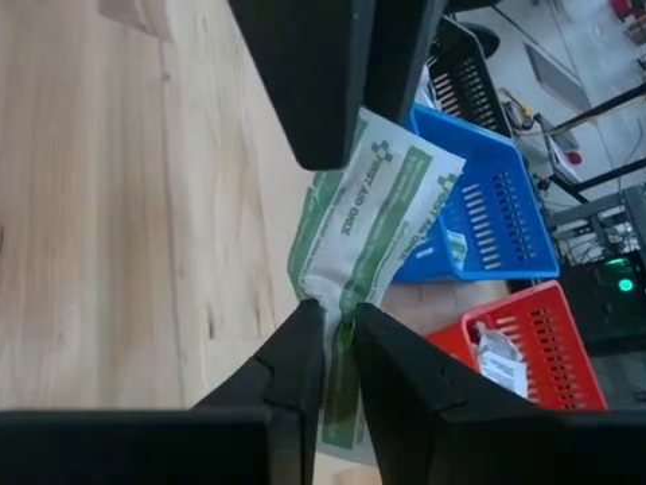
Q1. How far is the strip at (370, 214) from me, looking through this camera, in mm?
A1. ~113mm

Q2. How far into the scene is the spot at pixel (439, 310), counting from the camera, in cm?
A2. ~32.9cm

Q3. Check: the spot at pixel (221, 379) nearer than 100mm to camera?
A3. Nope

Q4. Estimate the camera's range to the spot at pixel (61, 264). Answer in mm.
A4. ~164mm

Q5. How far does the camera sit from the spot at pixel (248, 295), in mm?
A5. ~219mm

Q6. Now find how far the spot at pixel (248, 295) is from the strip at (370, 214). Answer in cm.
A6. ~12.2cm

